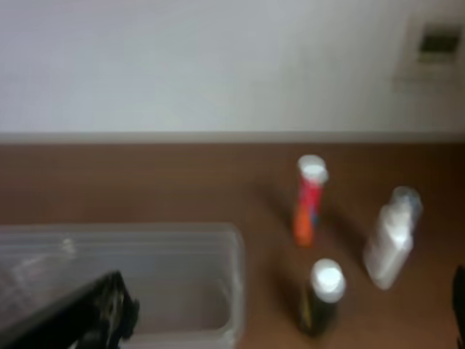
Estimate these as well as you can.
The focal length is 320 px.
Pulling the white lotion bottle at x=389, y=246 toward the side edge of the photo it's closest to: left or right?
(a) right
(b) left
(a)
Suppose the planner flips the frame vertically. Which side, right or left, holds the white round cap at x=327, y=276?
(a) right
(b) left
(a)
